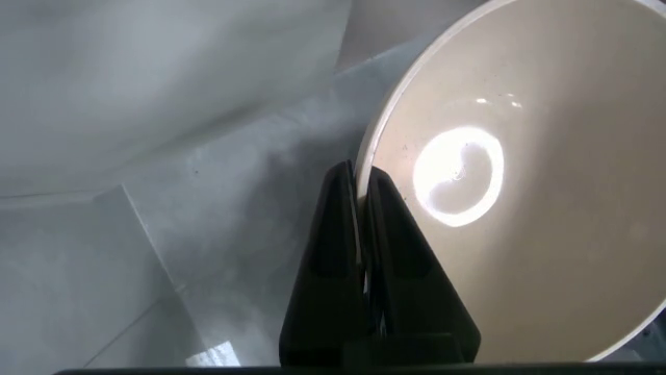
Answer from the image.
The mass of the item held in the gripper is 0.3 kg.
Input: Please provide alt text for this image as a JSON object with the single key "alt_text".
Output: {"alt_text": "A black gripper holding the rim of a glossy cream bowl above a grey tiled floor."}
Input: depth of the cream bowl at column 520, row 178 relative to the point at column 386, row 238, how much more
Output: Relative to the camera, the cream bowl at column 520, row 178 is deeper than the point at column 386, row 238 by 8.4 cm.
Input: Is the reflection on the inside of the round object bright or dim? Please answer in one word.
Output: Bright
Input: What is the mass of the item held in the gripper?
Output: The mass of the held item is 0.3 kg.
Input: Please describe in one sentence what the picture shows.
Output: The picture shows the black jaws of a gripper grasping the rim of a shiny, cream-coloured bowl over a grey surface with visible seams.
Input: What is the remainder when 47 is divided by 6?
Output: The remainder when 47 is divided by 6 is 5.
